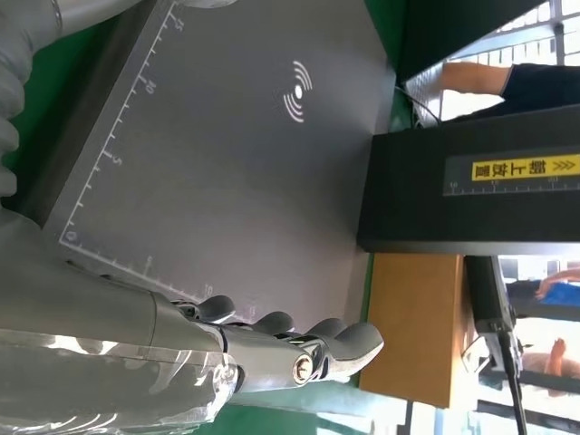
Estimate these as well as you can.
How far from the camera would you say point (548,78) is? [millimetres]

I'd say 905 mm.

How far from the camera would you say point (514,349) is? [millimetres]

I'd say 471 mm.

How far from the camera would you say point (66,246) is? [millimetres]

I'd say 166 mm.

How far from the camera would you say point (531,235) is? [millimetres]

I'd say 332 mm.

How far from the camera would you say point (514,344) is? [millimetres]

I'd say 464 mm.

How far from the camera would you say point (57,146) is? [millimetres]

I'd say 168 mm.

